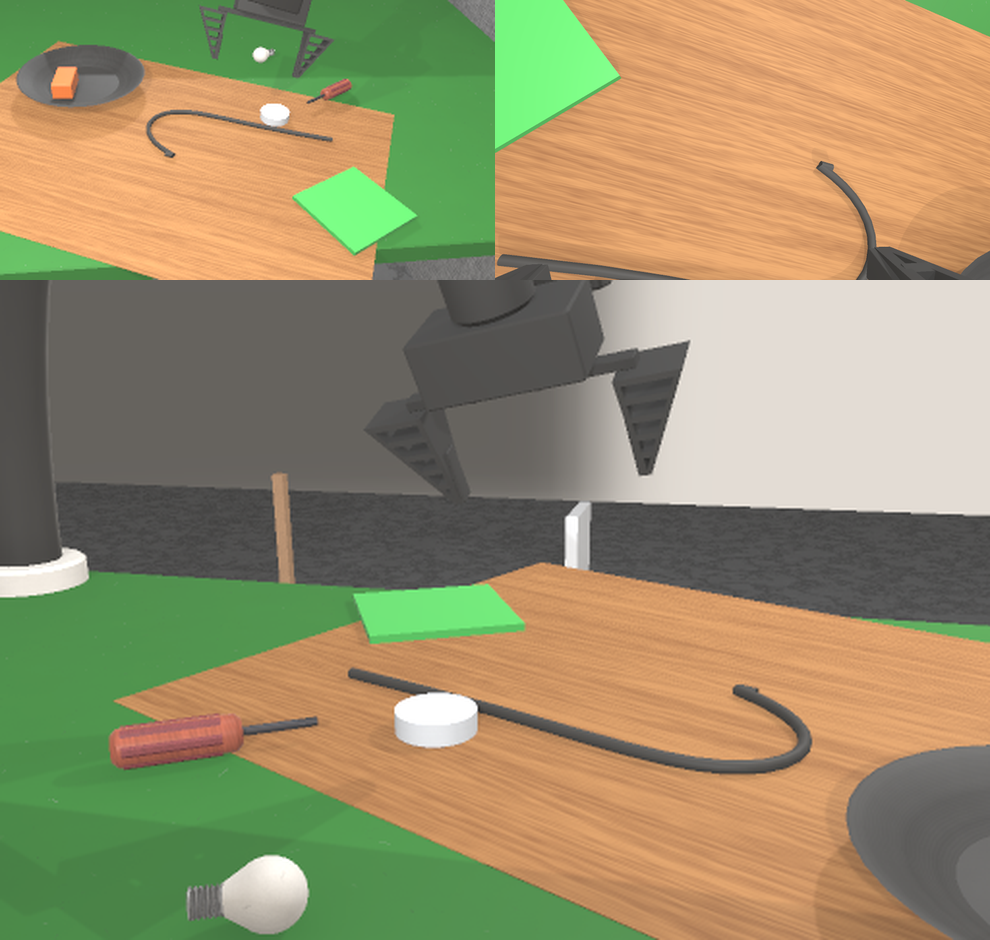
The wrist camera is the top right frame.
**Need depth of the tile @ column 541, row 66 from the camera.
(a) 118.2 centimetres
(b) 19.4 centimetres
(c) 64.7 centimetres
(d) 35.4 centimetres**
b

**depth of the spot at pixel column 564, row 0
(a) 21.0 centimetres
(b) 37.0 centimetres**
a

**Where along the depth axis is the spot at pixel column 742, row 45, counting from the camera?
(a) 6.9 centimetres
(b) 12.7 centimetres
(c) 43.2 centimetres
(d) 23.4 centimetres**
d

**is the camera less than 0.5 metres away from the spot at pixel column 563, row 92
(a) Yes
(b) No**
a

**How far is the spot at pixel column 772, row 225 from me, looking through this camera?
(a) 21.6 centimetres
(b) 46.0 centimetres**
a

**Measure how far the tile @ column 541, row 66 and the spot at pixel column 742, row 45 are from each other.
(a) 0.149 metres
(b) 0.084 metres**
a

